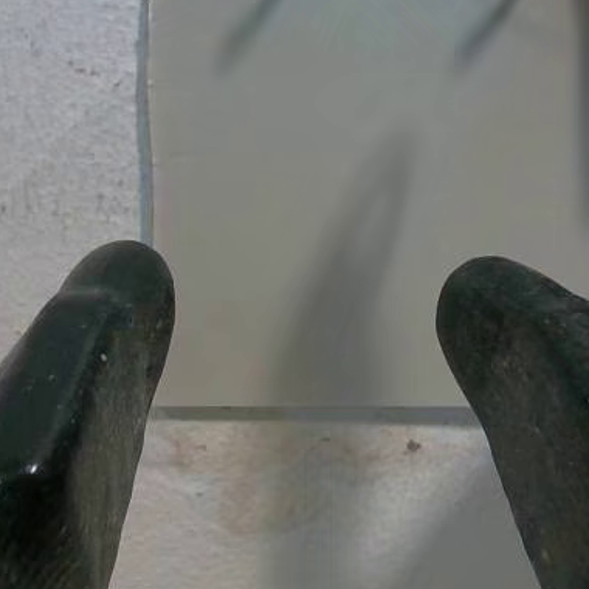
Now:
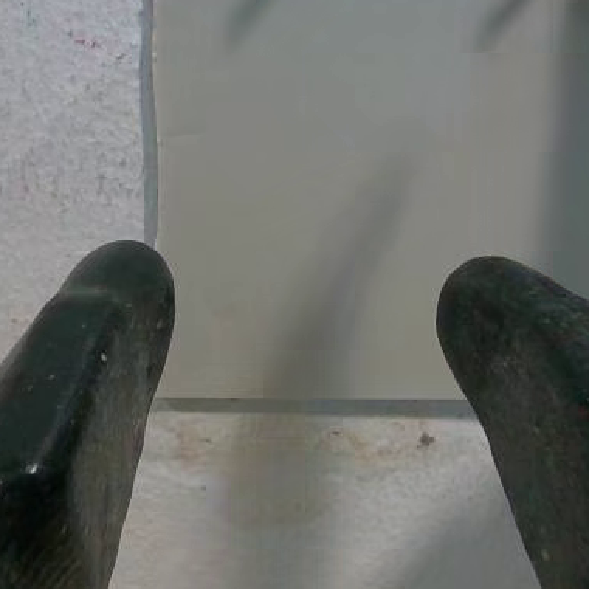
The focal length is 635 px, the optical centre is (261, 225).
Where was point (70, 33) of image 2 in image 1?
[70, 62]
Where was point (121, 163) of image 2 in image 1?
[119, 183]
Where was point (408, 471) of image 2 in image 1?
[396, 477]
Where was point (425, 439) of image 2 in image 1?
[412, 445]
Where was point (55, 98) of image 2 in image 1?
[56, 123]
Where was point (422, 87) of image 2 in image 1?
[401, 110]
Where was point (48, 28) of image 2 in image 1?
[50, 58]
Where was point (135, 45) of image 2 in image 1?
[132, 73]
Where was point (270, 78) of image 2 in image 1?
[258, 103]
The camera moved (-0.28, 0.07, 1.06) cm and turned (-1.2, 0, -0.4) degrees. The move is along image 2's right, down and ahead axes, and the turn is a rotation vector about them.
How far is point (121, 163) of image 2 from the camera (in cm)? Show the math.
Match in image 1: (119, 183)
Lens distortion: small
With the camera's turn undone = (119, 183) rotated by (1.2, 0, 0.4) degrees = (119, 169)
Parallax in y = 169 - 163 = 6 px, too small to triangulate
Depth by eye ≈ 17.9 cm
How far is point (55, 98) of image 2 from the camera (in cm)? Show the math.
Match in image 1: (56, 123)
Lens distortion: small
With the camera's turn undone = (56, 123) rotated by (1.2, 0, 0.4) degrees = (56, 108)
Parallax in y = 108 - 98 = 10 px
Pixels from centre = 108 - 225 = -117 px
Depth = (focal length · move down - pixels from centre · move ahead) / parallax = (635 · 0.07 - (-117) · 1.06) / 10 = (44.45 - (-124.02)) / 10 = 168.47 / 10 = 16.8 cm
